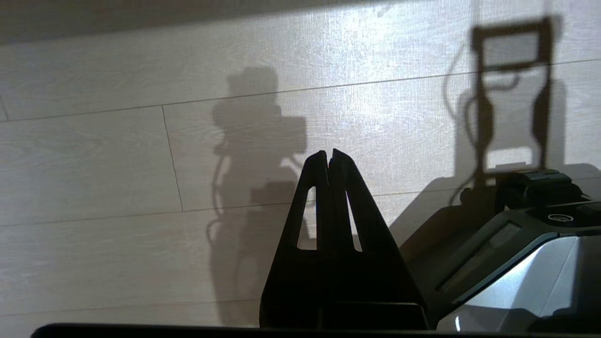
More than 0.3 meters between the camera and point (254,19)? yes
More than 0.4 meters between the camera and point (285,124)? yes
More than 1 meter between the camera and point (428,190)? no
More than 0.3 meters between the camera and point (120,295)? yes
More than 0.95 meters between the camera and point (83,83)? no
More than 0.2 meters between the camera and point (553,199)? yes
